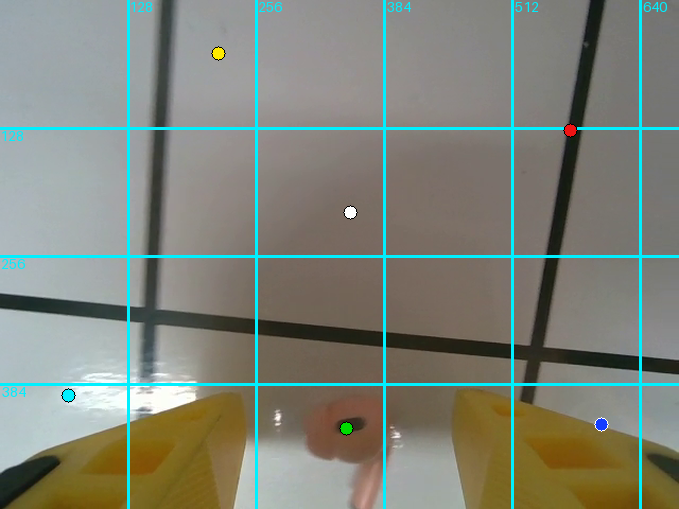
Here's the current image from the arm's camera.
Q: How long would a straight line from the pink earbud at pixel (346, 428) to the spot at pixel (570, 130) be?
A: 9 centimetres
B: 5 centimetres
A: A
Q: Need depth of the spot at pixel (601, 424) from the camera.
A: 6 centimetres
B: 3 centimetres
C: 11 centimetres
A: C
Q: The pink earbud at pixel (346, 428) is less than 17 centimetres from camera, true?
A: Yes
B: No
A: A
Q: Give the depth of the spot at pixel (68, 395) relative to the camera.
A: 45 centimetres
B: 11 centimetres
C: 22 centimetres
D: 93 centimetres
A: B
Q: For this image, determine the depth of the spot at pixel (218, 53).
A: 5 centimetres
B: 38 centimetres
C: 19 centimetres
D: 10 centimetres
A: D
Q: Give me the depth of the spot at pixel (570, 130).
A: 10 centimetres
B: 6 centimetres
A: A
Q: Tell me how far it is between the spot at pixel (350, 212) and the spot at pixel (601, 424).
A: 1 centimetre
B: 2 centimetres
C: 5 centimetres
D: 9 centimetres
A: D
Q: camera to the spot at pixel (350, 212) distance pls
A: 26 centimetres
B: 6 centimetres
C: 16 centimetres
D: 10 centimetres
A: D
